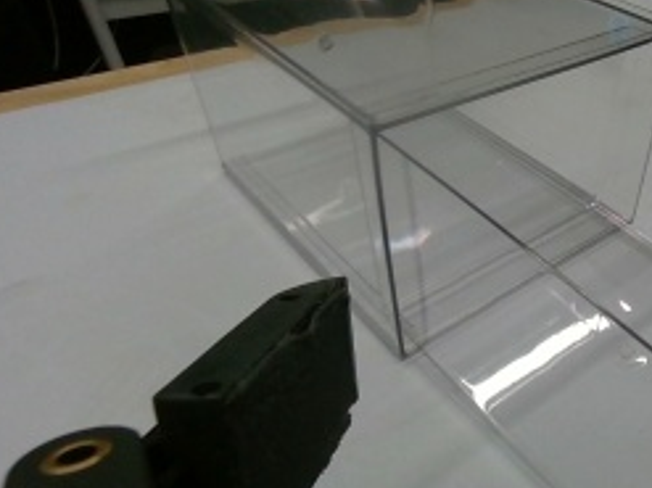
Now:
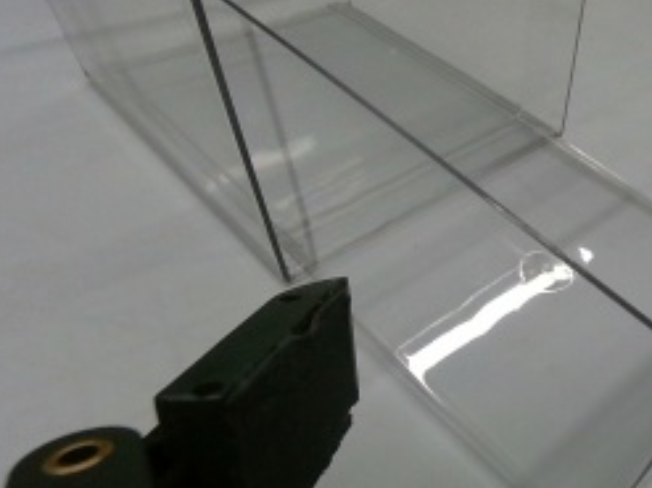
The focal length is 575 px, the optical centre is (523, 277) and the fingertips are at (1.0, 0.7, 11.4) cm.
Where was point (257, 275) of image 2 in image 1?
[374, 349]
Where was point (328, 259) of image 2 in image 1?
[437, 337]
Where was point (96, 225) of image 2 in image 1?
[236, 300]
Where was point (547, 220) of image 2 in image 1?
[623, 303]
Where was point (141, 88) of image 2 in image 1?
[268, 176]
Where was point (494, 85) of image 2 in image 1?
[571, 176]
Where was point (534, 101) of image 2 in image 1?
[608, 191]
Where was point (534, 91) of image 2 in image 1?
[609, 182]
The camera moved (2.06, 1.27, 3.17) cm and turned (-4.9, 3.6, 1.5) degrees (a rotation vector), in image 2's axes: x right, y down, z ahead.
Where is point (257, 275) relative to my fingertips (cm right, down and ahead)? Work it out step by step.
Same point in image 1: (374, 349)
Lens distortion: small
Without the rotation = (374, 349) rotated by (4.9, -3.6, -1.5) degrees = (337, 305)
Parallax in x = 337 - 257 = 80 px
Pixels from centre = 337 - 523 = -186 px
Depth = (focal length * move right - pixels from centre * move ahead) / parallax = (575 * 2.06 - (-186) * 3.17) / 80 = (1184.5 - (-589.62)) / 80 = 1774.12 / 80 = 22.2 cm
Right of the camera = (x - centre x) * depth / focal length = (257 - 523) * 22.2 / 575 = -10.3 cm
Down from the camera = (y - centre y) * depth / focal length = (275 - 277) * 22.2 / 575 = -0.1 cm
Offset = (right, down, depth) - fingertips = (-10.3, -0.1, 22.2) - (1.0, 0.7, 11.4) = (-11.3, -0.8, 10.8) cm
Would closing now pinch that exact spot? no
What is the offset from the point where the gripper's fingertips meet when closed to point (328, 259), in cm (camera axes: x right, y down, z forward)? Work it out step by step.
Same point in image 1: (437, 337)
Lens distortion: small
Without the rotation = (437, 337) rotated by (4.9, -3.6, -1.5) degrees = (401, 291)
Parallax in x = 401 - 328 = 73 px
Pixels from centre = 401 - 523 = -122 px
Depth = (focal length * move right - pixels from centre * move ahead) / parallax = (575 * 2.06 - (-122) * 3.17) / 73 = (1184.5 - (-386.74)) / 73 = 1571.24 / 73 = 21.5 cm
Right of the camera = (x - centre x) * depth / focal length = (328 - 523) * 21.5 / 575 = -7.3 cm
Down from the camera = (y - centre y) * depth / focal length = (259 - 277) * 21.5 / 575 = -0.7 cm
Offset = (right, down, depth) - fingertips = (-7.3, -0.7, 21.5) - (1.0, 0.7, 11.4) = (-8.3, -1.4, 10.1) cm
Would closing now pinch that exact spot? no
